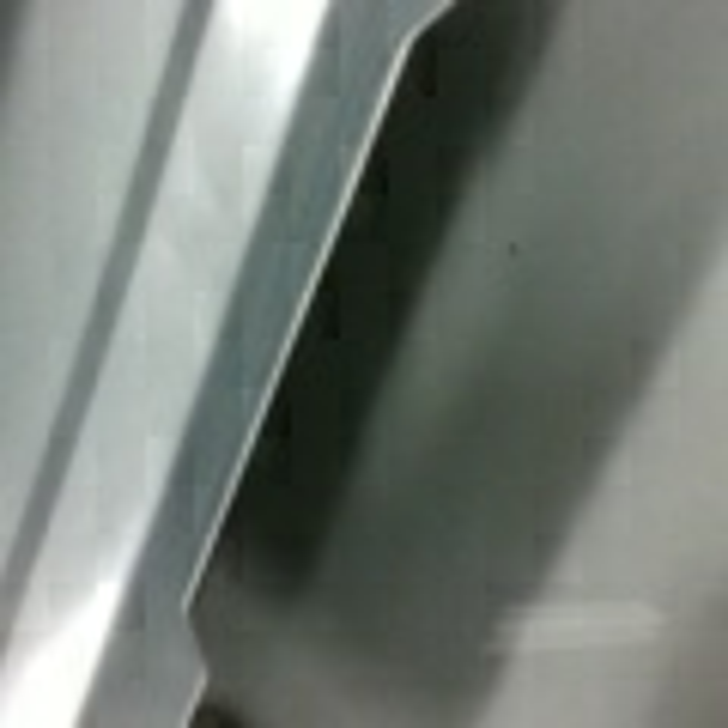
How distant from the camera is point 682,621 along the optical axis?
17.3 cm

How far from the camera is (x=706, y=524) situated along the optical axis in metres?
0.170

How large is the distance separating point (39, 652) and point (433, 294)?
103 millimetres

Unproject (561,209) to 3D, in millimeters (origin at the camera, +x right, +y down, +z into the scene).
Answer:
(33, -37, 184)

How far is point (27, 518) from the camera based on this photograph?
0.527 ft

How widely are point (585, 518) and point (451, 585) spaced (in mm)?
35

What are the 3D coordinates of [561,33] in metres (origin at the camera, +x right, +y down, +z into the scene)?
(0.033, -0.071, 0.184)

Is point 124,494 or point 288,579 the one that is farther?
point 288,579

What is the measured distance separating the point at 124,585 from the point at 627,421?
0.315ft

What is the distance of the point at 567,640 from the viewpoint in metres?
0.185

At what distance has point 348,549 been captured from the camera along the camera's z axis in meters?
0.213

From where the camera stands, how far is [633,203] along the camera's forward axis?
0.176 meters

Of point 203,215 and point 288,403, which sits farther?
point 288,403

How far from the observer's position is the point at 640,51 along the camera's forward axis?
176 millimetres

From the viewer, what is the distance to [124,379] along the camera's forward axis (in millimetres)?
149

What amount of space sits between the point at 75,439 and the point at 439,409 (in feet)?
0.254

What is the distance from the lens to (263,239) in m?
0.132

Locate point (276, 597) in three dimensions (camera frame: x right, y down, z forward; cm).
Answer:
(-2.9, 5.0, 22.4)

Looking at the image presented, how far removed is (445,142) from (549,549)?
0.088 m
